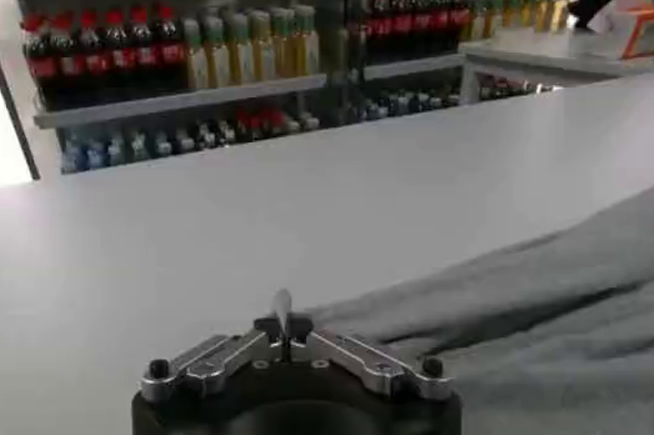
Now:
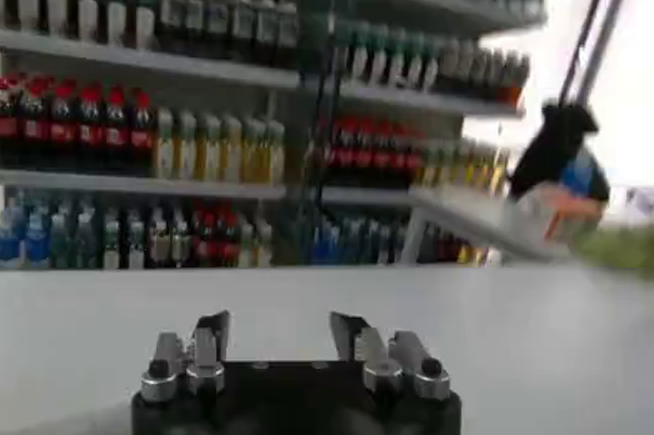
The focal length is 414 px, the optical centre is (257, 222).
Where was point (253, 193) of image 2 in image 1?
[293, 87]
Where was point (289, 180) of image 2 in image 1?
[328, 67]
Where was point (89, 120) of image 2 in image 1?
[119, 44]
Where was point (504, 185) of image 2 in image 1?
[568, 18]
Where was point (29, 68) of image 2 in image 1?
[47, 3]
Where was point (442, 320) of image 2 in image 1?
[516, 138]
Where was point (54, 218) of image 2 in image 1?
[110, 150]
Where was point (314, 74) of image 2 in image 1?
out of view
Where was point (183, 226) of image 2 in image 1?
[230, 135]
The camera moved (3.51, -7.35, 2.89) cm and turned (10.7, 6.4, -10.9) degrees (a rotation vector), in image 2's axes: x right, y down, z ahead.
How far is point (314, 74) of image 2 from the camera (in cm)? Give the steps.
In image 1: out of view, so can't triangulate
Depth by eye ≈ 122.8 cm
